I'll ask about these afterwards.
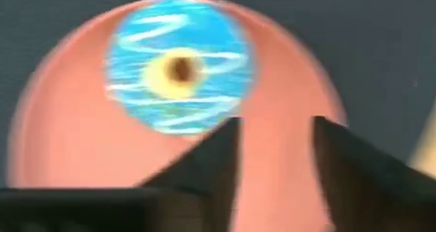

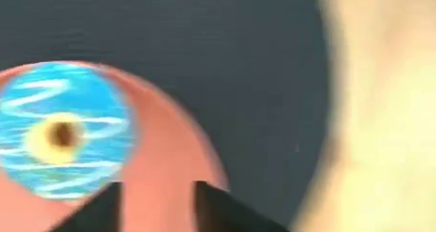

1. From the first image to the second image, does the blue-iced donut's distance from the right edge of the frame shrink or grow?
Grow.
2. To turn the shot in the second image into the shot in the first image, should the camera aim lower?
Yes.
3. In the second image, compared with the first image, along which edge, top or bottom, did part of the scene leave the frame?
Bottom.
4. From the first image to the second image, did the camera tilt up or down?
Up.
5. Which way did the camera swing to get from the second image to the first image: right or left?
Left.
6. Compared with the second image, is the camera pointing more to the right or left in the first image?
Left.
